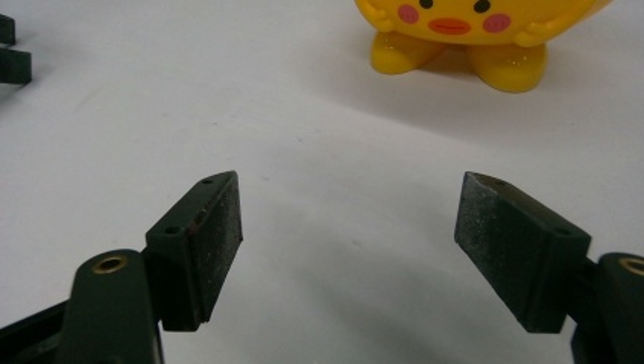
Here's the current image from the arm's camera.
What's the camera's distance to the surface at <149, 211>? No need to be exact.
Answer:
It's 159 millimeters away.
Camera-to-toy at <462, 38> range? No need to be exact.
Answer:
141 millimeters, roughly.
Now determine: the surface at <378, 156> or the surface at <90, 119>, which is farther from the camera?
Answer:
The surface at <90, 119> sits farther back.
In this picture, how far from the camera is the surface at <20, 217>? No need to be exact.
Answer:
About 172 millimeters.
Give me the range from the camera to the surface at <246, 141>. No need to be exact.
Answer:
173 millimeters, roughly.
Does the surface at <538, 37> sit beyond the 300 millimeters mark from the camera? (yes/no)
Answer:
No
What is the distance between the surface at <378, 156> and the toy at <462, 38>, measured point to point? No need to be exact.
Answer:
That's roughly 62 millimeters.
